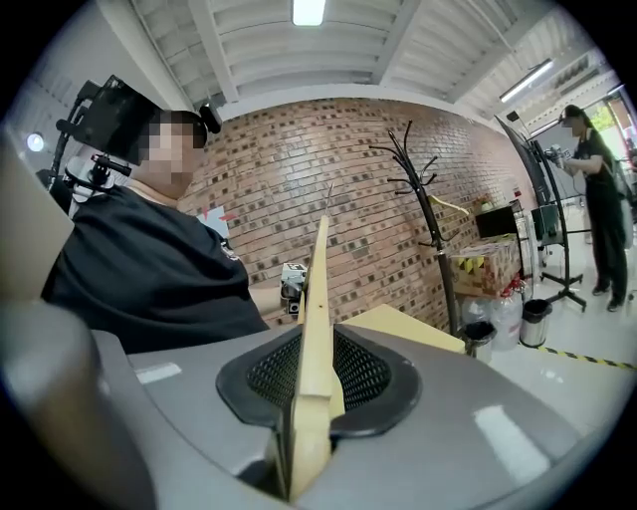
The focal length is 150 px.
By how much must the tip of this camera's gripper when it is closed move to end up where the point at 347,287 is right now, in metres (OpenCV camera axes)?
(0.176, 0.162, 0.796)

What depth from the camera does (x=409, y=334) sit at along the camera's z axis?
1.725 feet

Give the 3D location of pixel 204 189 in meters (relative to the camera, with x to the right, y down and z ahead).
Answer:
(-0.779, -0.422, 0.828)

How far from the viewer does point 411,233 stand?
38.32 inches

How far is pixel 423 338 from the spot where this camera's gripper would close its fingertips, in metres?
0.608

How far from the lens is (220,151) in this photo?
33.41 inches

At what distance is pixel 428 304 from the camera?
96.8cm

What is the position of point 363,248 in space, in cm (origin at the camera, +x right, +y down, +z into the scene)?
(27.3, -2.4, 92.6)

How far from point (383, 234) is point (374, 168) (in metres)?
0.483

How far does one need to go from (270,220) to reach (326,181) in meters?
0.437

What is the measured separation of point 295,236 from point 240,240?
33.4 centimetres

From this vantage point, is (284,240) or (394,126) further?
(394,126)

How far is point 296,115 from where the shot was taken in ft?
3.031

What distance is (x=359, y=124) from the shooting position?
98.0 centimetres

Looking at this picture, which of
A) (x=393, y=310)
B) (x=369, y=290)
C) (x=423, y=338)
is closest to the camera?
(x=423, y=338)

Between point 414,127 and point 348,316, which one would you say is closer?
point 348,316

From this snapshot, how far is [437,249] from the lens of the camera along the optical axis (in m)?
0.705

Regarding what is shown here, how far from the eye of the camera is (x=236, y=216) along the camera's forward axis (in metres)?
0.846

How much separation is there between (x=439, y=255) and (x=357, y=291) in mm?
518

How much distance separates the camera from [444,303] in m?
0.988

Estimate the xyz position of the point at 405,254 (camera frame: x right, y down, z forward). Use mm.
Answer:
(587, 15, 959)

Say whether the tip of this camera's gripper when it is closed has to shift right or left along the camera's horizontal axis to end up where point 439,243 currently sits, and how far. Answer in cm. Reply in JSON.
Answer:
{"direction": "right", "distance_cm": 65.1}

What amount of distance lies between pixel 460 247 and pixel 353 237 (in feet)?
3.310

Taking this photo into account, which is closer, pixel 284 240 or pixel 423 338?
pixel 423 338

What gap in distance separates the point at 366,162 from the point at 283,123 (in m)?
0.694

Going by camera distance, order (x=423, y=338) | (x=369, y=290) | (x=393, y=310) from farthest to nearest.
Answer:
(x=369, y=290) → (x=393, y=310) → (x=423, y=338)

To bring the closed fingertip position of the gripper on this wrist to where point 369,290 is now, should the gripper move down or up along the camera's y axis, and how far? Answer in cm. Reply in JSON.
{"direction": "down", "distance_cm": 18.9}
